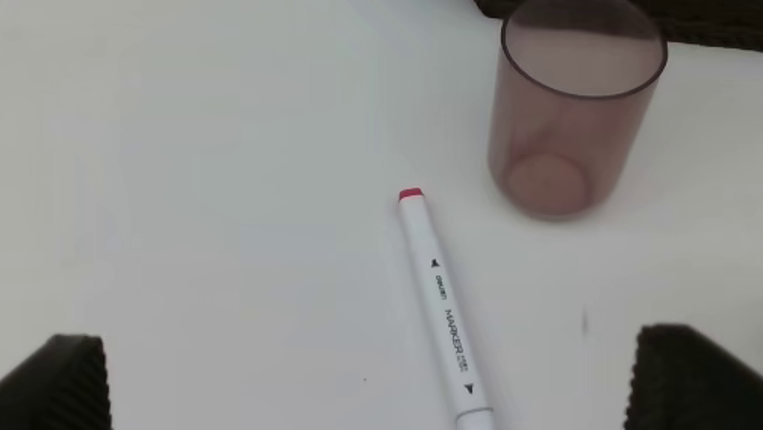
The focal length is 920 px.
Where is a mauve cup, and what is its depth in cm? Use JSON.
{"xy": [583, 58], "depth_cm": 37.1}
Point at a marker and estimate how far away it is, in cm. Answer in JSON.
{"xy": [473, 409], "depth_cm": 33.8}
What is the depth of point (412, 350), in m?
0.37
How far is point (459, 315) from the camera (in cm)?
36.4
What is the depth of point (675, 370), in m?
0.10
